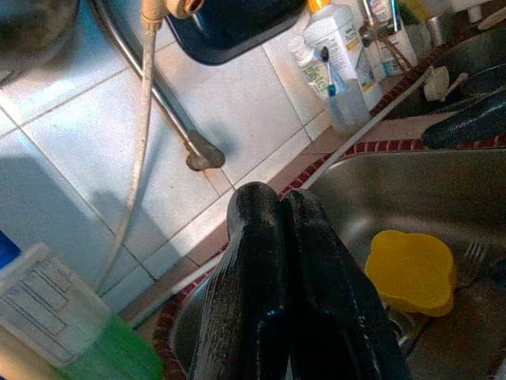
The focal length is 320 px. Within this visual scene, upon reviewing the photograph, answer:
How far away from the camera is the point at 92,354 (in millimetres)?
270

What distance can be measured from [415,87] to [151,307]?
60.1 cm

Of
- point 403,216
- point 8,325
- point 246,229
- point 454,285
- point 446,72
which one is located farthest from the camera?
point 446,72

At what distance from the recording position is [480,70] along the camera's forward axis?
0.697m

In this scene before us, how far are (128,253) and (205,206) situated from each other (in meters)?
0.135

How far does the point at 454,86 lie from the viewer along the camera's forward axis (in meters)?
0.680

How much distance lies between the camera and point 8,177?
38.2 centimetres

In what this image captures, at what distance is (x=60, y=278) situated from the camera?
26.6 centimetres

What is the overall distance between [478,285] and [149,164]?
1.518 feet

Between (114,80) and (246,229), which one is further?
(114,80)

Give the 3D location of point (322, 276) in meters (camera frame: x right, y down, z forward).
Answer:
(0.013, 0.017, 0.062)

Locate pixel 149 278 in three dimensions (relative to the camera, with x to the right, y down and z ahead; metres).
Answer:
(-0.160, 0.132, 0.474)

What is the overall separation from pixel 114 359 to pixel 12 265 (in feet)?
0.390

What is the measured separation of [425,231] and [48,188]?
0.531 metres

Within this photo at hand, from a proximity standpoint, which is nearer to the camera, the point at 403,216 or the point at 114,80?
the point at 114,80

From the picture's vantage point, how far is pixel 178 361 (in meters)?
0.335

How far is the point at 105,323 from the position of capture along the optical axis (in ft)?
0.932

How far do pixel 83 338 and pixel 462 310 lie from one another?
0.406 m

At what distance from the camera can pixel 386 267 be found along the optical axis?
425mm

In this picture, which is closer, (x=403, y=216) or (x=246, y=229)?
(x=246, y=229)

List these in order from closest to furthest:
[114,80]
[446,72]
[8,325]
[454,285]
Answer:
[8,325]
[454,285]
[114,80]
[446,72]

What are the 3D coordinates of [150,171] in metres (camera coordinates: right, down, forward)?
(-0.157, -0.027, 0.468)

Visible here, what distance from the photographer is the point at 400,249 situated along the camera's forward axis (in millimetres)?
433
